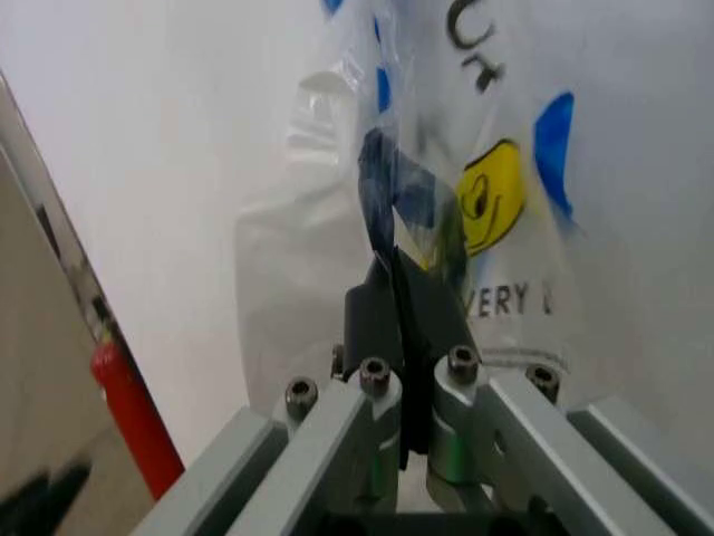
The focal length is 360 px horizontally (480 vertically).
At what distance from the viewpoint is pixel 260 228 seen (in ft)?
1.61

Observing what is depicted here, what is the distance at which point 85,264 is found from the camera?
2.504 feet

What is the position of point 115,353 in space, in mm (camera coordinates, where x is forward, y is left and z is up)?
(799, 532, -135)

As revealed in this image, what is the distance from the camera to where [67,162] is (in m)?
0.68

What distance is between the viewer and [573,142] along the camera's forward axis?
1.015 feet

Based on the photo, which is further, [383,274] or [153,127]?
[153,127]

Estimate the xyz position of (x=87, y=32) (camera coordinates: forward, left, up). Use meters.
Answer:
(0.551, 0.411, 0.277)

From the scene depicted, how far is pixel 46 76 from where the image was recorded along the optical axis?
2.068 ft

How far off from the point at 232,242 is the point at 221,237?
24 mm

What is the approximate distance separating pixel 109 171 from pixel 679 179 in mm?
774

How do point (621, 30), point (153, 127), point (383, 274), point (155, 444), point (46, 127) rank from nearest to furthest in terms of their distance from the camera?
point (383, 274)
point (621, 30)
point (153, 127)
point (46, 127)
point (155, 444)

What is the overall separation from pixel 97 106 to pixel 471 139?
604 mm

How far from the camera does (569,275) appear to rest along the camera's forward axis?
338 mm

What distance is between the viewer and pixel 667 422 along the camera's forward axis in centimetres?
33.5

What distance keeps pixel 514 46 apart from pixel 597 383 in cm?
24.9

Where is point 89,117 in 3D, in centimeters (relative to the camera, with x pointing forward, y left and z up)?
(60.9, 45.1, 19.8)

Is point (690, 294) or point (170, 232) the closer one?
point (690, 294)

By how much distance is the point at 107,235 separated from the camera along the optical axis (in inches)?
27.15

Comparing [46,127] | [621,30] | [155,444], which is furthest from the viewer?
[155,444]

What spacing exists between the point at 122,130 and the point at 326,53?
0.40 m

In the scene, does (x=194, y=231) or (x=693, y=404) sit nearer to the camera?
(x=693, y=404)

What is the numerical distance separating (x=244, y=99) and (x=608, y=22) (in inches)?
14.97

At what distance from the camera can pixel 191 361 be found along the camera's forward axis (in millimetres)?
681
